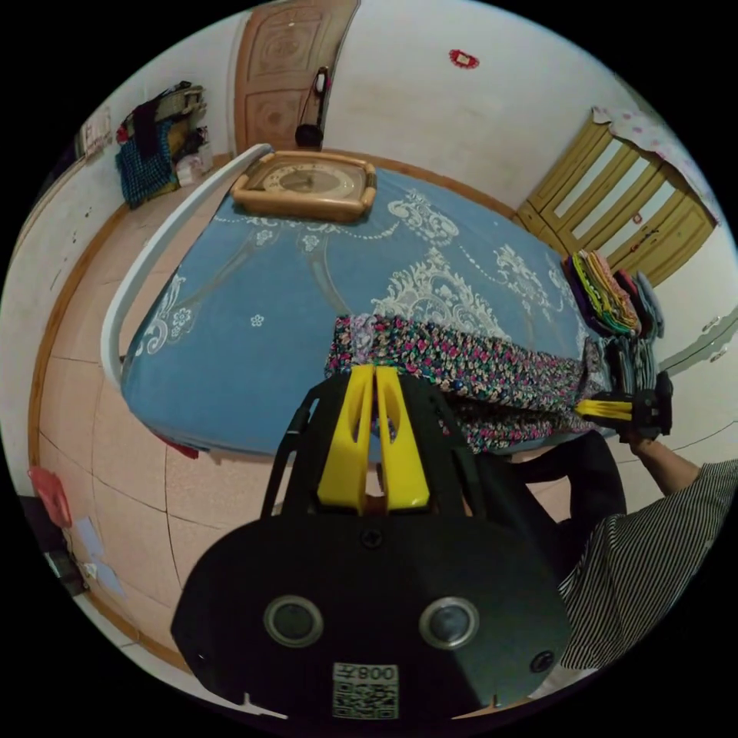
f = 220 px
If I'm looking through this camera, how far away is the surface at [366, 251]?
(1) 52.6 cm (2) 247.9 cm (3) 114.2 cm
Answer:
(1) 52.6 cm
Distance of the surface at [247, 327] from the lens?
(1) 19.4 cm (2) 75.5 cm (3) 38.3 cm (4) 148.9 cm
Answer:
(3) 38.3 cm
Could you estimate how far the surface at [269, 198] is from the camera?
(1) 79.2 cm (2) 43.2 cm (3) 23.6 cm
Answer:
(2) 43.2 cm
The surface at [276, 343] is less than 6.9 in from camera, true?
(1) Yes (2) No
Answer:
(2) No
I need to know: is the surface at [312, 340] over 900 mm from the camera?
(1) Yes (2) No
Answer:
(2) No
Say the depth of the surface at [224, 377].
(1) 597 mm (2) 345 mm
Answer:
(2) 345 mm
